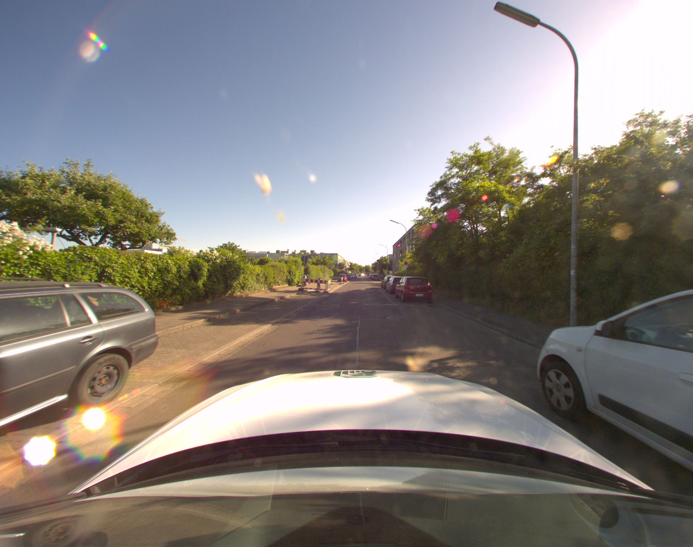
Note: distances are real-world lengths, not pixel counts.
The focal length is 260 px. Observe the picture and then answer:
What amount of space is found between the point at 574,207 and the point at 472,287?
24.1ft

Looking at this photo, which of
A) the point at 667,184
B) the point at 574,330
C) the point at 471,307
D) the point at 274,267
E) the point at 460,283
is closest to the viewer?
the point at 574,330

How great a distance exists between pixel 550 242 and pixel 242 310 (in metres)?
12.3

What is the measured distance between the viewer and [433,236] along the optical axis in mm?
17008

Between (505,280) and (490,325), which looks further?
(505,280)

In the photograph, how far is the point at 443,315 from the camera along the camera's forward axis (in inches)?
407

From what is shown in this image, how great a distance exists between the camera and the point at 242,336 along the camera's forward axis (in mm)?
6634

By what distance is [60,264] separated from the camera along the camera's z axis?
5635 mm

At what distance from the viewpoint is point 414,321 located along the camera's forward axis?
865cm

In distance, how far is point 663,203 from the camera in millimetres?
4690

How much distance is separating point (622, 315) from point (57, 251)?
31.4 feet

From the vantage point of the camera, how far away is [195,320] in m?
7.67

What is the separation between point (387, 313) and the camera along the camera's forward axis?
10182 mm

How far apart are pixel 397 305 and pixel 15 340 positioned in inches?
481

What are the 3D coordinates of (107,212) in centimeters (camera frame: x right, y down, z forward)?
(-777, -186, 828)

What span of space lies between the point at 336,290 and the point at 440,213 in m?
12.3

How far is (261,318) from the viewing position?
30.8 ft

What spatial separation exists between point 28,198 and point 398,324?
12.1m

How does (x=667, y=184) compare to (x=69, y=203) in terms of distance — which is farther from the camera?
(x=69, y=203)

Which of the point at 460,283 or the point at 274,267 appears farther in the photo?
the point at 274,267

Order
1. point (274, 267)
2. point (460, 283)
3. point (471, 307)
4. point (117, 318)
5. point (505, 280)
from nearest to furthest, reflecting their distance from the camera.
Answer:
1. point (117, 318)
2. point (505, 280)
3. point (471, 307)
4. point (460, 283)
5. point (274, 267)

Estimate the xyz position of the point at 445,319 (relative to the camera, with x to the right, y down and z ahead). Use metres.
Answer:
(3.40, 1.71, 9.39)

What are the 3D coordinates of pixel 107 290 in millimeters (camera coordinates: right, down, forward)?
(-3239, 250, 3437)
